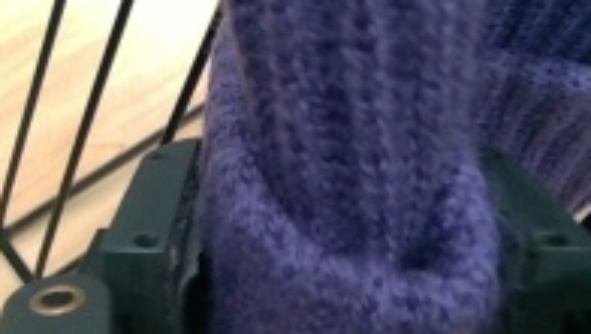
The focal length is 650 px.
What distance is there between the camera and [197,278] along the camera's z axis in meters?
0.08

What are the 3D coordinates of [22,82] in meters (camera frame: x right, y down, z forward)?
(-0.131, -0.041, 0.304)

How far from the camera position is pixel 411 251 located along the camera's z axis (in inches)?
2.61

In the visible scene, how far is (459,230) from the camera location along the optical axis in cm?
6.6

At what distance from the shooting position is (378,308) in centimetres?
6.3

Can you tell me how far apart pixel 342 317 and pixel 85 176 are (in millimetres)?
235

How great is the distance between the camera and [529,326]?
70 mm

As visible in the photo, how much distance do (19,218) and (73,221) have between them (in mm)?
23

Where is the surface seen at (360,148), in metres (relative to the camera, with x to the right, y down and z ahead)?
(0.006, -0.002, 0.062)

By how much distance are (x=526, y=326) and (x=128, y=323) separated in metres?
0.04

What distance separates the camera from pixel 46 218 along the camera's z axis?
26.6cm

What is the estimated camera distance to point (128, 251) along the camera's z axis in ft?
0.24

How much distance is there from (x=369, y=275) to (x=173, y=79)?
0.870ft

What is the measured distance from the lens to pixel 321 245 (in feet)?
0.21

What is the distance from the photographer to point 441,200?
6.6 centimetres

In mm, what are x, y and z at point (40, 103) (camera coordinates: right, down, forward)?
(-120, -30, 298)
